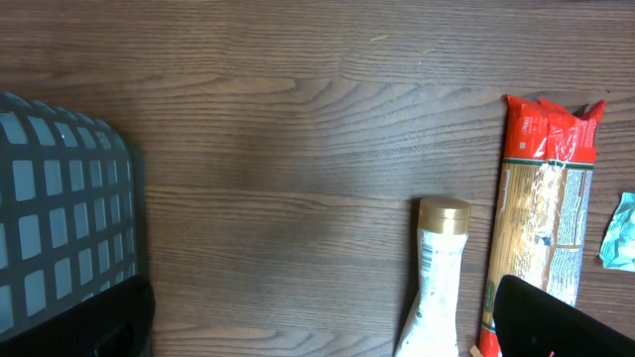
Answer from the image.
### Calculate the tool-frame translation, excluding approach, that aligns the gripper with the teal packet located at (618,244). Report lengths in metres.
right 0.326 metres, down 0.144 metres

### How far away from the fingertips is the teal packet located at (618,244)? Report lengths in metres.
~0.415 metres

